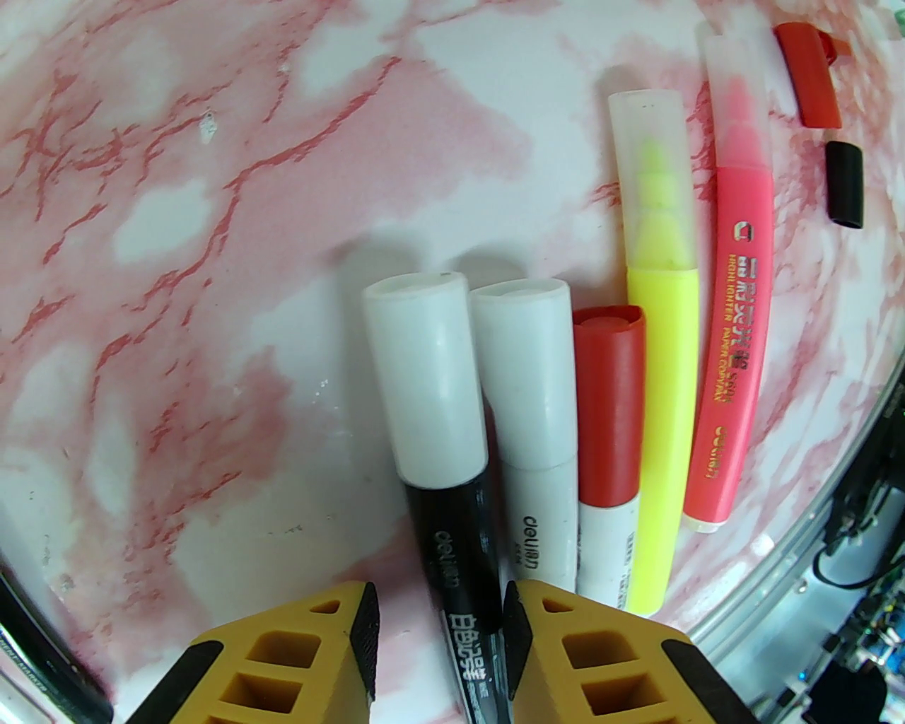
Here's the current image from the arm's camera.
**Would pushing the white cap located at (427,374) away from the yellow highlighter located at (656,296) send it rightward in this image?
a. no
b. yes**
a

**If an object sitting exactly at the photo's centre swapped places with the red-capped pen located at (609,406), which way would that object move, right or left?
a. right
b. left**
a

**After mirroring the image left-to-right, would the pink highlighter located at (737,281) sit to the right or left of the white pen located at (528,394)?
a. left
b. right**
a

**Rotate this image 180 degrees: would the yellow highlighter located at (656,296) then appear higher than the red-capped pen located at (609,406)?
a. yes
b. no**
b

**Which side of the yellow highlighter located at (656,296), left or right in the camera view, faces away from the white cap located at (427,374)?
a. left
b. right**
b

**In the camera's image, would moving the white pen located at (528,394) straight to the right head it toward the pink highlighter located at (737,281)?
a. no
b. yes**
b

